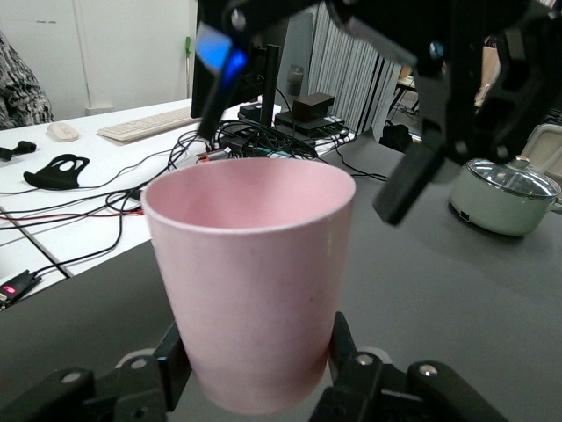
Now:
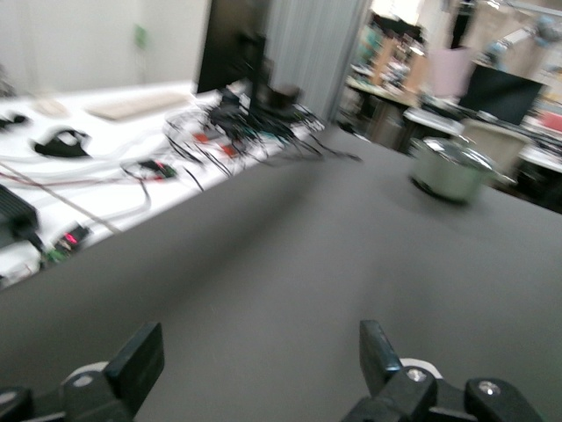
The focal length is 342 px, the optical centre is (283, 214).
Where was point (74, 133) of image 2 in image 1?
[75, 160]
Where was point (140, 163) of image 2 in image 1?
[127, 193]
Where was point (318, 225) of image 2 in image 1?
hidden
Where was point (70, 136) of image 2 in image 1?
[70, 164]
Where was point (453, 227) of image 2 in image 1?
[491, 274]
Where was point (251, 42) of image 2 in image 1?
[263, 53]
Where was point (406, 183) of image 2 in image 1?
[440, 211]
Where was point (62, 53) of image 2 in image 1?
[114, 68]
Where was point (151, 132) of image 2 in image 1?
[155, 154]
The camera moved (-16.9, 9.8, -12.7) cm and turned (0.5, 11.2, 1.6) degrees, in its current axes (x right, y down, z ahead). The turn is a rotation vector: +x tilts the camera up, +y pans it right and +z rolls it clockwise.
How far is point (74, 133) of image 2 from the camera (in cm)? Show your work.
In image 1: (75, 160)
Lens distortion: small
With the camera's turn undone = (75, 160) rotated by (-0.5, -11.2, -1.6) degrees = (-32, 162)
Shift in x = -32 − 74 = -106 px
Pixels from centre = -32 − 283 = -315 px
Depth = (focal length × move right − pixels from centre × move ahead) / shift = (342 × (-16.9) − (-315) × (-12.7)) / (-106) = (-5779.8 − 4000.5) / (-106) = -9780.3 / (-106) = 92.3 cm
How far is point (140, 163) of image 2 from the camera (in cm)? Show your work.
In image 1: (127, 193)
Lens distortion: small
With the camera's turn undone = (127, 193) rotated by (-0.5, -11.2, -1.6) degrees = (37, 200)
Shift in x = 37 − 140 = -103 px
Pixels from centre = 37 − 283 = -246 px
Depth = (focal length × move right − pixels from centre × move ahead) / shift = (342 × (-16.9) − (-246) × (-12.7)) / (-103) = (-5779.8 − 3124.2) / (-103) = -8904 / (-103) = 86.4 cm
